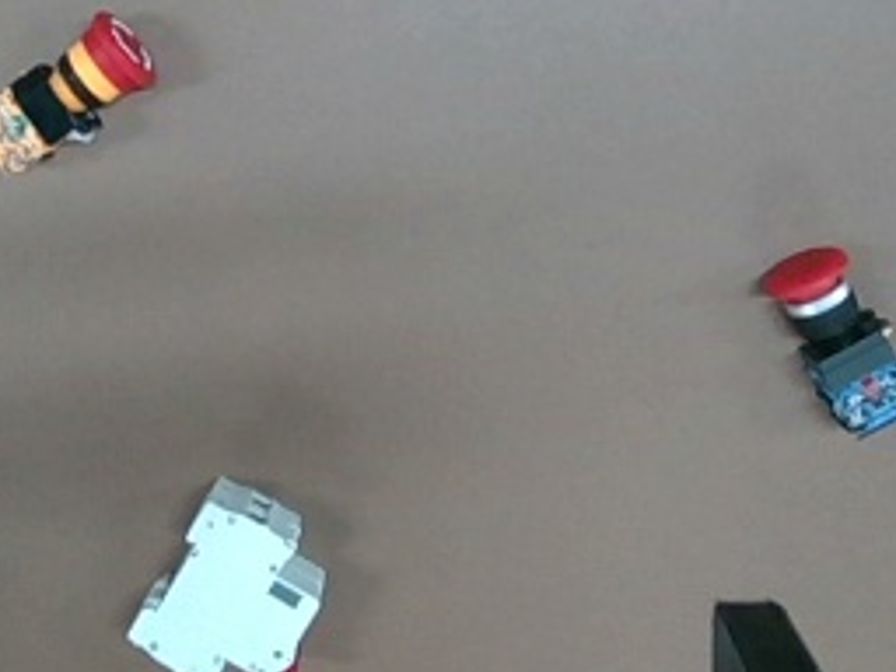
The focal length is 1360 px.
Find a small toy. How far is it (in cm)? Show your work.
Position in the image: (859, 376)
Edge pixels: (797, 256), (888, 426)
Apparent span = √((888 − 797)² + (426 − 256)²) = 193 px
Actual span ≈ 8.3 cm
Distance from the camera = focal length × actual span ÷ apparent span = 1360 × 8.3 ÷ 193 = 58.5 cm
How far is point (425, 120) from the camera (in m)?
0.61
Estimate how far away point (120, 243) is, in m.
0.61
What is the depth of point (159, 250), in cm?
61.2
